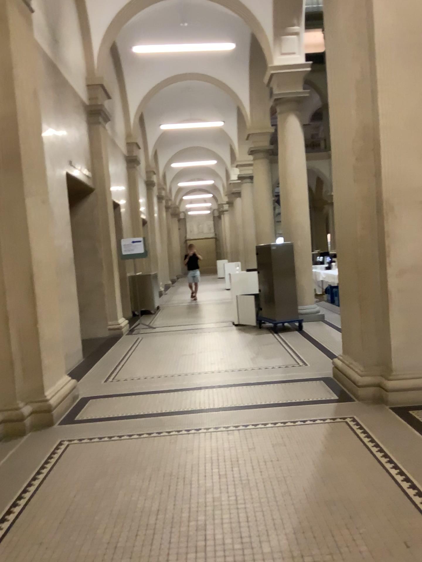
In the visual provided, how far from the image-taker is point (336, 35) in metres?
4.12

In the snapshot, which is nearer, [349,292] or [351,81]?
[351,81]

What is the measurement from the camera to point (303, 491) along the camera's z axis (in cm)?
266

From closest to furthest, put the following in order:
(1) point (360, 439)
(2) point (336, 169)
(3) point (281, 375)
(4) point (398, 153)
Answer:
(1) point (360, 439)
(4) point (398, 153)
(2) point (336, 169)
(3) point (281, 375)

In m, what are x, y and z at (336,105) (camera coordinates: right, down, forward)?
(1.12, -1.57, 4.20)

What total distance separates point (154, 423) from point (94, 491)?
1098 millimetres

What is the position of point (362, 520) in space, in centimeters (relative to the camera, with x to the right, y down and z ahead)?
(76, 122, 235)

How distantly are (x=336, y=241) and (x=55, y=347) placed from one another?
9.57 ft

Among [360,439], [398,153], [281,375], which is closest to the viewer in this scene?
[360,439]

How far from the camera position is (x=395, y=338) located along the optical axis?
3.94 meters

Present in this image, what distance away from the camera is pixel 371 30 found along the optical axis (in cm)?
397

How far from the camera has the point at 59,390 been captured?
177 inches

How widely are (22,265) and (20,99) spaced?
1.51 metres

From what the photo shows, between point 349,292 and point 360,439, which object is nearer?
point 360,439

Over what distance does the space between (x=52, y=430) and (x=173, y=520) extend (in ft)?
6.11

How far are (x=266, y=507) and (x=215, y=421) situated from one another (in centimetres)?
134

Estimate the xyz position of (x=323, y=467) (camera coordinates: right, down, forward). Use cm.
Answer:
(70, 119, 293)

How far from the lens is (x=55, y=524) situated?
252cm

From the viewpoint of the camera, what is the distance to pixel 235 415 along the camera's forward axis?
397 centimetres

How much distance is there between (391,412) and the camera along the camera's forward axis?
148 inches

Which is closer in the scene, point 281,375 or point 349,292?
point 349,292

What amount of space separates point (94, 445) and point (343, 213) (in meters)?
2.94

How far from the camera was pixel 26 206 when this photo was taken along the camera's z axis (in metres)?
4.18
